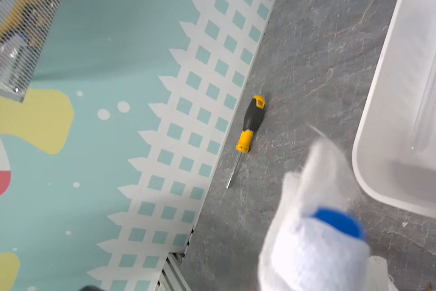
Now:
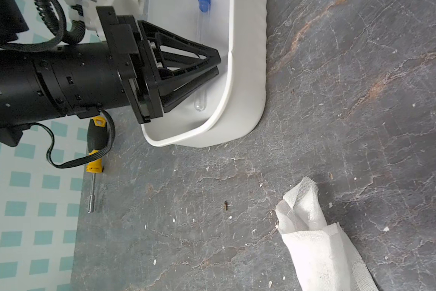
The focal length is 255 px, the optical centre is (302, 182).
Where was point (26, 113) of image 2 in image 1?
moved
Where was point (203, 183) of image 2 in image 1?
[393, 238]
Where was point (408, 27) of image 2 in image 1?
out of view
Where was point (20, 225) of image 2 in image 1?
[165, 173]
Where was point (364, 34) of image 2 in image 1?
out of view
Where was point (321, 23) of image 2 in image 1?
out of view
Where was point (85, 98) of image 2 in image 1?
moved
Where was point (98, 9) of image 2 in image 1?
moved
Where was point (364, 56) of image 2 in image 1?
out of view
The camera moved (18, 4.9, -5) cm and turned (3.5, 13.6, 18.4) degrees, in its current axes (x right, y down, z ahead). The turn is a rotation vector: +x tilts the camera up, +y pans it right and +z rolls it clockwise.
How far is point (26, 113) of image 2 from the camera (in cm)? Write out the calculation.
Match in image 1: it moved, so can't triangulate
Depth by eye ≈ 22.5 cm
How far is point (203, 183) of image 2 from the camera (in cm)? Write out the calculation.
Match in image 1: (393, 238)
Lens distortion: small
With the camera's turn undone = (393, 238) rotated by (-3.5, -13.6, -18.4) degrees = (345, 230)
Shift in x = 345 - 203 = 142 px
Pixels from centre = 345 - 302 = 43 px
Depth = (focal length · move right - pixels from centre · move ahead) / shift = (255 · 18 - 43 · (-5)) / 142 = (4590 - (-215)) / 142 = 4805 / 142 = 33.8 cm
